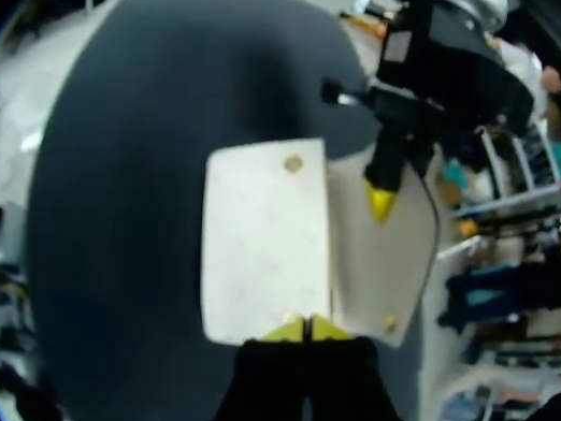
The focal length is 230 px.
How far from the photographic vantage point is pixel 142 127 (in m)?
0.25

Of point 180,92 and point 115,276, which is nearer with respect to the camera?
point 115,276

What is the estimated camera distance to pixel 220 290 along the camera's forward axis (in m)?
0.20

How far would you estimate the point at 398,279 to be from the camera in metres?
0.16

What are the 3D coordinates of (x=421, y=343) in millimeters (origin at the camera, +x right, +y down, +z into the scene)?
(314, 297, 379)

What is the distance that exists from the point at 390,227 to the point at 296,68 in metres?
0.38

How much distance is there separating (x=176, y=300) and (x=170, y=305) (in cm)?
1.0

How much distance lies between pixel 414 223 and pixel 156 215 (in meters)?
0.26

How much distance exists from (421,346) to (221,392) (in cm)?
43.8

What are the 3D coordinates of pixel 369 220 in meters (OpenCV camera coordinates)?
(0.084, 0.009, 0.206)

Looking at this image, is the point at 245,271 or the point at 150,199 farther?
the point at 150,199

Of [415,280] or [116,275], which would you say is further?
[116,275]

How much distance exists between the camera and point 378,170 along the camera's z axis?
0.548ft

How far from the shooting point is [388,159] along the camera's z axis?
160 mm

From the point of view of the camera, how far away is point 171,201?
251 millimetres

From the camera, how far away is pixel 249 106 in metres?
0.33

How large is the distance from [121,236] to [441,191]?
8.063 ft

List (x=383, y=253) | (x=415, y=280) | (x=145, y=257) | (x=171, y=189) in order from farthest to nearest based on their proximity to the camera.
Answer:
1. (x=171, y=189)
2. (x=145, y=257)
3. (x=383, y=253)
4. (x=415, y=280)

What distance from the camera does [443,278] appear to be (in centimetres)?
186.5

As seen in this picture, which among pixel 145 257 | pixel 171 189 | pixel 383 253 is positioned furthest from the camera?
pixel 171 189

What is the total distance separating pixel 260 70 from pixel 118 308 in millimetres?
421

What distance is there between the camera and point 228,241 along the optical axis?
215 millimetres

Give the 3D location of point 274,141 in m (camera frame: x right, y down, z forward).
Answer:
(-0.010, -0.104, 0.334)
